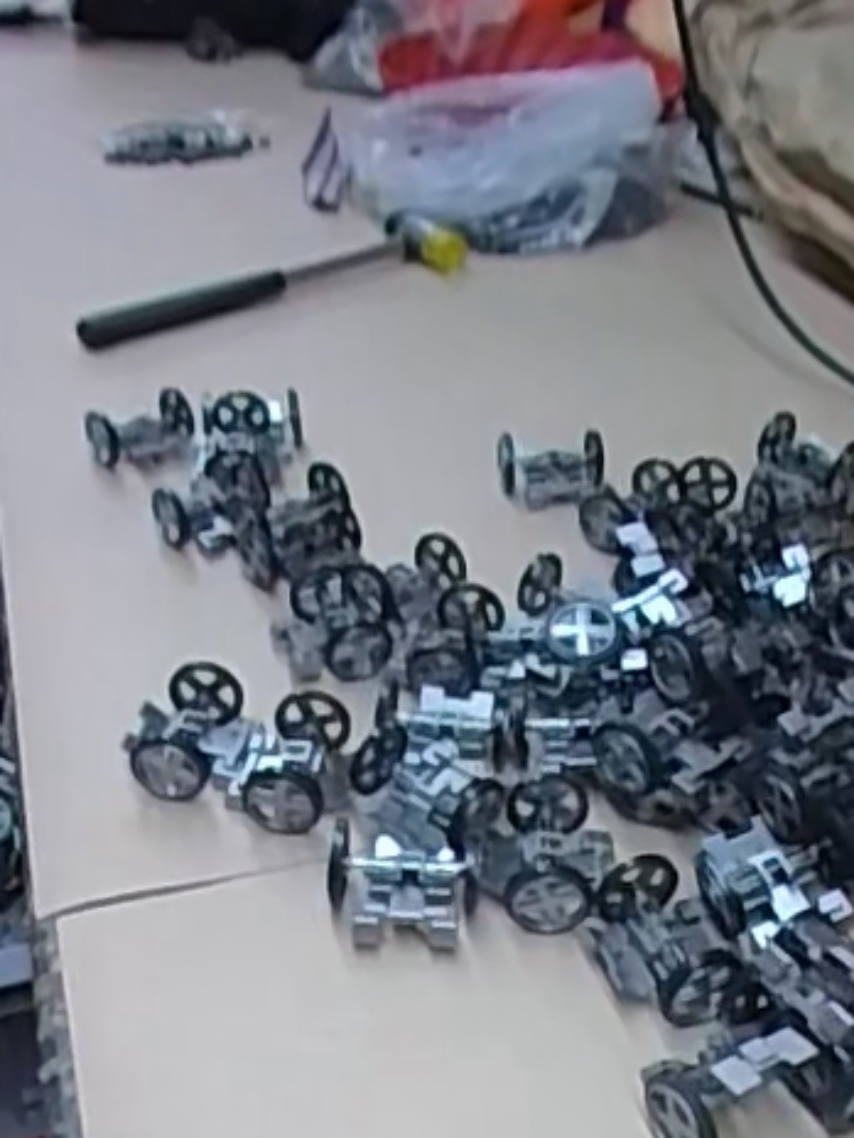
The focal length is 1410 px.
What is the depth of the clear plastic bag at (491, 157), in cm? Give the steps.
Edge pixels: (302, 184), (677, 144)
Physical span ≈ 26.7 cm
Apparent span = √((677 - 302)² + (184 - 144)²) = 377 px
Depth = focal length · physical span / apparent span = 1410 · 26.7 / 377 = 99.9 cm
